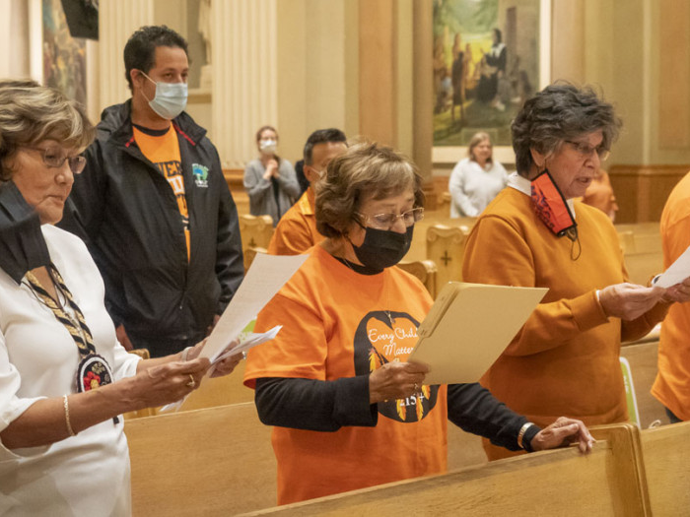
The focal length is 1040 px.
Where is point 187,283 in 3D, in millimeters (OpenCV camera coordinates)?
(-538, 84, 3572)

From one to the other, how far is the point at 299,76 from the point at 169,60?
668 centimetres

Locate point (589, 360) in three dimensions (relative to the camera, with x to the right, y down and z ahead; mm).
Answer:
(638, 267, 2685)

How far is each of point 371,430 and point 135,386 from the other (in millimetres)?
608

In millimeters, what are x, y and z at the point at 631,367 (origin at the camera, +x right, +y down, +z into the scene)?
(1174, 449, 4216)

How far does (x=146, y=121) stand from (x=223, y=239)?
503mm

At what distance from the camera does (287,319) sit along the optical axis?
7.10 feet

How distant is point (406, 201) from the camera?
2286 mm

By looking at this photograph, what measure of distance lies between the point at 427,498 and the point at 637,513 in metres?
0.61

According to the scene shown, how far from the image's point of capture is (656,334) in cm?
472

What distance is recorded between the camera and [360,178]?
2252mm

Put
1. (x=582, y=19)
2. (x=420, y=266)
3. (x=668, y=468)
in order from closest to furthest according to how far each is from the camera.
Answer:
(x=668, y=468) < (x=420, y=266) < (x=582, y=19)

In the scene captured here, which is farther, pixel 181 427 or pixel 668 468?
pixel 181 427

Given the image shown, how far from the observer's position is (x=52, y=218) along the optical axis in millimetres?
1911

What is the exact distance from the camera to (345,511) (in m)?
1.87

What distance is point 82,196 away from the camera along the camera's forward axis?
3.44m

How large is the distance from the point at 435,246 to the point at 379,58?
4943 mm

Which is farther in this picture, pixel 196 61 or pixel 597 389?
pixel 196 61

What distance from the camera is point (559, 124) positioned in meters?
2.73

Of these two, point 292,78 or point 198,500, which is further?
point 292,78

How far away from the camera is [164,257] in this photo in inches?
138

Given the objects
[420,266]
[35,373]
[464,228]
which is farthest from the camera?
[464,228]

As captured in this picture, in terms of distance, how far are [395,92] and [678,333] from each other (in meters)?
8.16
